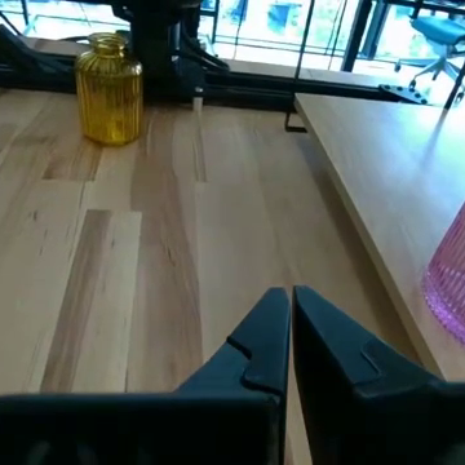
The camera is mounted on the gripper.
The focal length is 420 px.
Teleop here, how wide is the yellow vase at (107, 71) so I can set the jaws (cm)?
5.8 cm

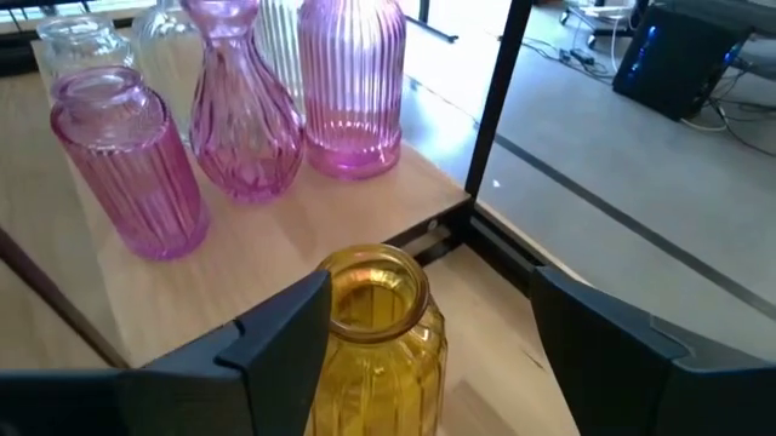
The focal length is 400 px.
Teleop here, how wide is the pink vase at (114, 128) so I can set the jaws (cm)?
4.4 cm

